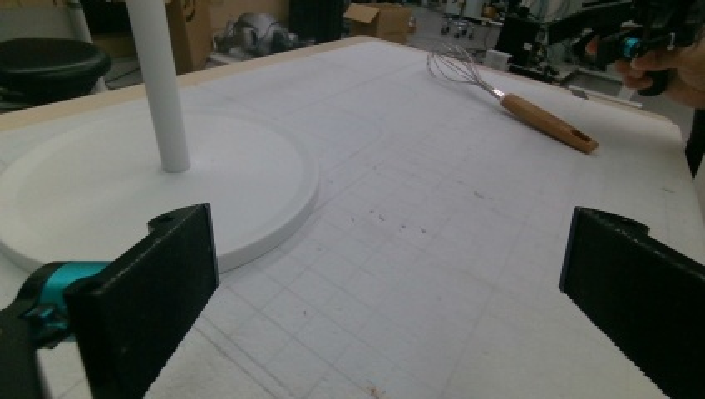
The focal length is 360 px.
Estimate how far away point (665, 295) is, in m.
0.064
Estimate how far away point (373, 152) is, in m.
0.336
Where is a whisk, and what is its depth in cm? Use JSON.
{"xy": [451, 65], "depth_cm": 62.4}
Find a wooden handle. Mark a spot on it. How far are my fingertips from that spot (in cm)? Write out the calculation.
Where the fingertips would meet: at (383, 223), depth ≈ 11.4 cm
Wooden handle: at (534, 115), depth ≈ 41.9 cm
Ahead = object depth − fingertip depth = 41.9 − 11.4 = 30.5 cm
Right of the fingertips ≈ 20.3 cm
Down from the fingertips ≈ -10.6 cm
Total distance = √(ahead² + right² + down²) = √(30.5² + 20.3² + (-10.6)²) = 38.1 cm
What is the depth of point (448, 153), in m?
0.352
